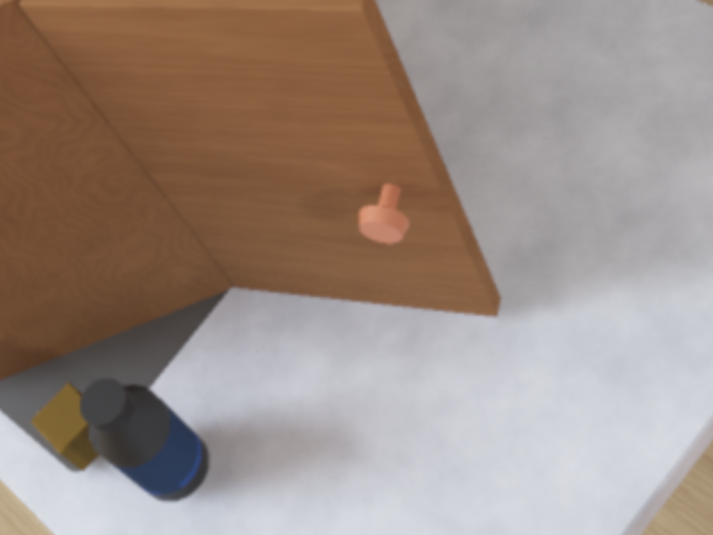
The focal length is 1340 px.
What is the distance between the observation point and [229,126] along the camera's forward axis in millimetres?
724

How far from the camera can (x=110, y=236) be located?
2.792ft

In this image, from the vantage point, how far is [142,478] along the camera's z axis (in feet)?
2.750

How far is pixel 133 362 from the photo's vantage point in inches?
36.79

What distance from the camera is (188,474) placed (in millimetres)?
859

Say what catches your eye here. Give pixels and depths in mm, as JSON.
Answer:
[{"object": "cube", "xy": [67, 428], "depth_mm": 881}, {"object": "bottle", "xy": [145, 440], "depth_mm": 808}]

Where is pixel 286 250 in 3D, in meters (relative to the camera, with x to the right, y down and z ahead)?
(-0.045, -0.011, 0.856)

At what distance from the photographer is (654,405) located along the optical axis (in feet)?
2.694

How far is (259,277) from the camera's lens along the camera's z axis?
0.908 metres

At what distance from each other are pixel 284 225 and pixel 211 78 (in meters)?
0.160

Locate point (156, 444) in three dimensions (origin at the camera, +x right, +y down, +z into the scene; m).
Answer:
(-0.122, 0.108, 0.814)

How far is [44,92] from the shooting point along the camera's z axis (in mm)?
724
